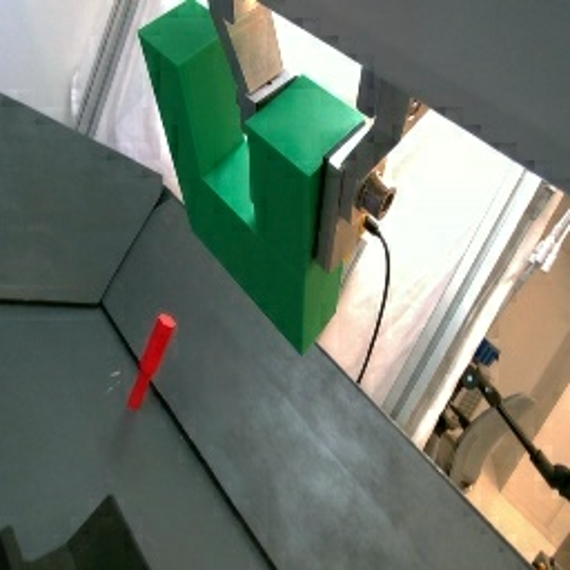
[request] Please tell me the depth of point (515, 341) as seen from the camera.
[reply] 231.5 cm.
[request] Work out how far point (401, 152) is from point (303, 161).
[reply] 51.6 cm.
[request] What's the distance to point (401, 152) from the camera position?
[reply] 57.0 cm.
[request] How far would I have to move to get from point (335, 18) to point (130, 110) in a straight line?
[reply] 80.8 cm.
